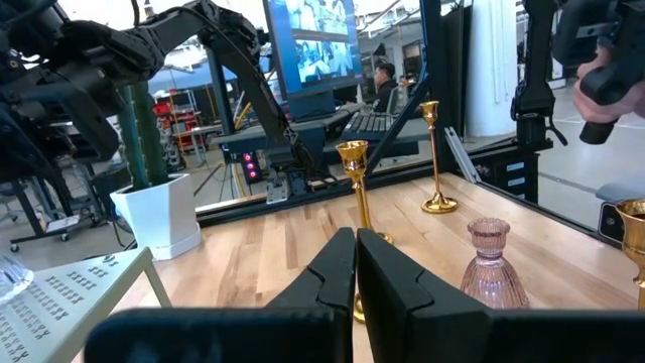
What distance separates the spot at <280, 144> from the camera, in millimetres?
709 mm
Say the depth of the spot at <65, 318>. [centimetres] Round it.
20 cm
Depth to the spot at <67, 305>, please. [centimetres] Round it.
21 cm
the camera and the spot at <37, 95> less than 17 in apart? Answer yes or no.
Yes
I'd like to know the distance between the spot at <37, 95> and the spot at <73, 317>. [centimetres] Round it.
17 cm
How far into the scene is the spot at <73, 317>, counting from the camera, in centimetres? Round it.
20 cm
